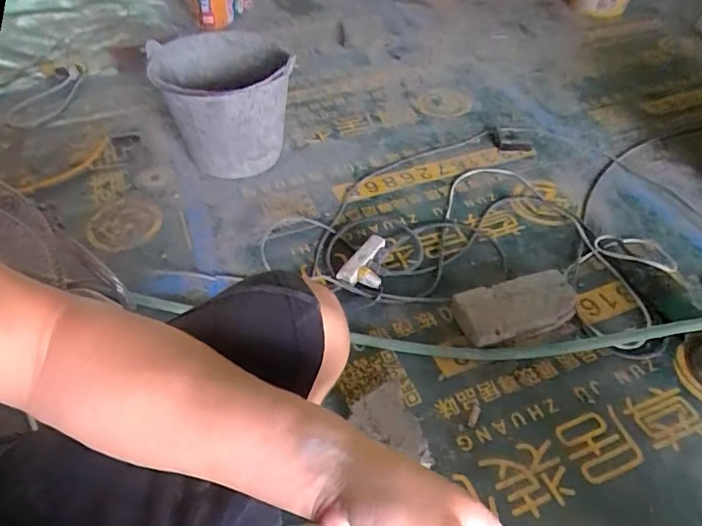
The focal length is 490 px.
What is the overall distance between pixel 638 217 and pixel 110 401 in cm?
114.2

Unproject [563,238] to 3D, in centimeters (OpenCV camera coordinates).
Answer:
(45.5, -5.2, 105.3)

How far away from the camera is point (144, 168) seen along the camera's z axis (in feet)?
3.811

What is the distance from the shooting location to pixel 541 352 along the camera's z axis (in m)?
0.852

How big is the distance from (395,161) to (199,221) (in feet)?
1.622

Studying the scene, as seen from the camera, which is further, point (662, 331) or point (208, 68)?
point (208, 68)

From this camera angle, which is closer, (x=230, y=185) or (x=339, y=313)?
(x=339, y=313)

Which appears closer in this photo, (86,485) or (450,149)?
(86,485)

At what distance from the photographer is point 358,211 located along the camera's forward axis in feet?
3.640

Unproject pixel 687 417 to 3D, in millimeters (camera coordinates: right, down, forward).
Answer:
(540, 247, 789)

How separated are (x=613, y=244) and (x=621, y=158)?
0.412 metres

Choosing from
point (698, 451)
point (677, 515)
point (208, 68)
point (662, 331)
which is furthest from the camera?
point (208, 68)

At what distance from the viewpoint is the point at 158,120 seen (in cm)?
127.2

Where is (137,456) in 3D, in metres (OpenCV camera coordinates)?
(-0.138, 0.125, 0.318)

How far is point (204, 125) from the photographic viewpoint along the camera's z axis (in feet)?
3.419

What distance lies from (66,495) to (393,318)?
62.3 centimetres

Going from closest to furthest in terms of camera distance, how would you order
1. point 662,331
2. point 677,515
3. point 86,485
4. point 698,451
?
point 86,485 → point 677,515 → point 698,451 → point 662,331

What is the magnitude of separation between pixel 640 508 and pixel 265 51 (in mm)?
1098

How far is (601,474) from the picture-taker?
0.729 m

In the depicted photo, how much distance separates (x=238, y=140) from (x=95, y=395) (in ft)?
2.695

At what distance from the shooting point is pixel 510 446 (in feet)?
2.495

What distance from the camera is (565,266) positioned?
3.348 feet

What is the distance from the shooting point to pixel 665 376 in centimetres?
83.5
